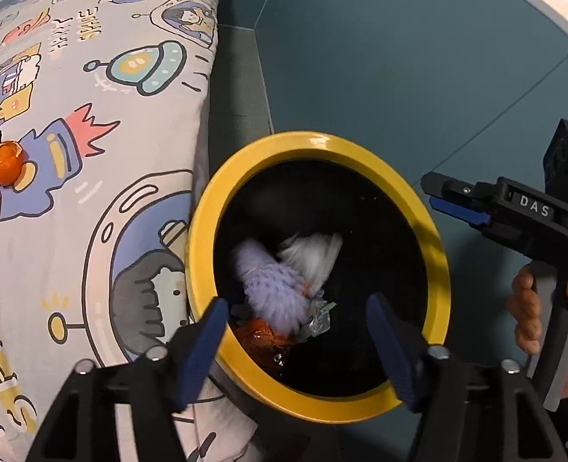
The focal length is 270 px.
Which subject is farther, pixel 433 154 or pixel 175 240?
pixel 433 154

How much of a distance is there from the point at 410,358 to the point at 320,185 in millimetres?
252

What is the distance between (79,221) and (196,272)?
15.2 cm

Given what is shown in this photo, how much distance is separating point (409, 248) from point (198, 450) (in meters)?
0.32

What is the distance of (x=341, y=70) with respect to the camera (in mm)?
589

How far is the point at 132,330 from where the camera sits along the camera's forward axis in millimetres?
189

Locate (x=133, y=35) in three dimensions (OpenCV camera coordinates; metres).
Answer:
(-0.280, -0.353, 0.326)

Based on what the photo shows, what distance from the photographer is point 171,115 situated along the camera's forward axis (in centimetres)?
29.5

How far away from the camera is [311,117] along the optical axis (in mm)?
742

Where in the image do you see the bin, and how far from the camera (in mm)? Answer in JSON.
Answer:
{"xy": [434, 250], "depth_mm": 274}

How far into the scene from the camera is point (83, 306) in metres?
0.18

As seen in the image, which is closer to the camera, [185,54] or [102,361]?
[102,361]

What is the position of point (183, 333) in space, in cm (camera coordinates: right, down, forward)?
(-3.8, 3.8, 8.9)

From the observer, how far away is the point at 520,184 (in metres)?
0.11

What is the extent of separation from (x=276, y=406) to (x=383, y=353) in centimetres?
9.8

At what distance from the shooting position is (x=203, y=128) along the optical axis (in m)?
0.33

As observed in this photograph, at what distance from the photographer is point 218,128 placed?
0.92 m
